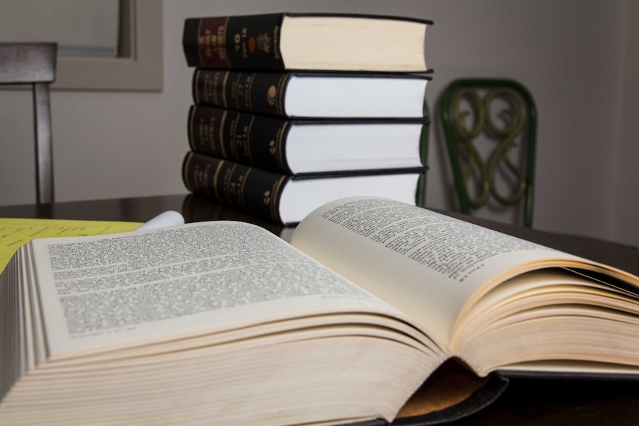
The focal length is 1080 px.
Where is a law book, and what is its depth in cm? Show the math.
Location: (307, 41)
Edge pixels: (182, 41), (422, 44)
Span in the image = sqrt((422 - 182)**2 + (44 - 41)**2) = 240 px
Real span ~ 20.7 cm
Distance = focal length * real span / span in the image = 1080 * 20.7 / 240 = 93.2 cm
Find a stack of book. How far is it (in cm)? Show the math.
Location: (305, 111)
Edge pixels: (189, 115), (427, 109)
Span in the image = sqrt((427 - 189)**2 + (115 - 109)**2) = 238 px
Real span ~ 20.7 cm
Distance = focal length * real span / span in the image = 1080 * 20.7 / 238 = 93.9 cm
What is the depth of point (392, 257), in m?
0.643
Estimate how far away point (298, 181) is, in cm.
90.8
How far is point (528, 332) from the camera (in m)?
0.596
